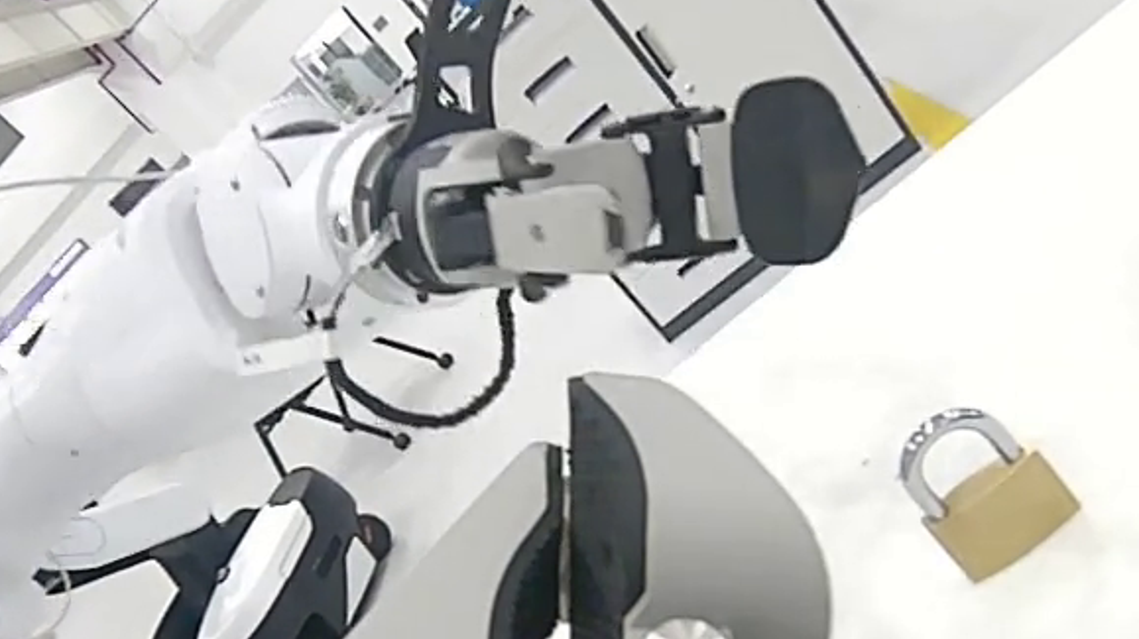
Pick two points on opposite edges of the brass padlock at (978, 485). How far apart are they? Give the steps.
Real size ≈ 4.0 cm
Opposite edges: (925, 526), (1023, 451)
Size in the image = √((1023 - 925)² + (526 - 451)²) = 123 px
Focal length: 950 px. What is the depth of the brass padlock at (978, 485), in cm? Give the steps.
Depth = focal length · real size / size in the image = 950 · 4.0 / 123 = 30.9 cm
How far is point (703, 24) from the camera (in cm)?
167.4
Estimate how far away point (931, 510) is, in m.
0.32
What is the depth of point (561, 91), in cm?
169.4
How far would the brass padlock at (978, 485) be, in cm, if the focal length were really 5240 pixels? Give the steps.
Depth = focal length · real size / size in the image = 5240 · 4.0 / 123 = 170.4 cm
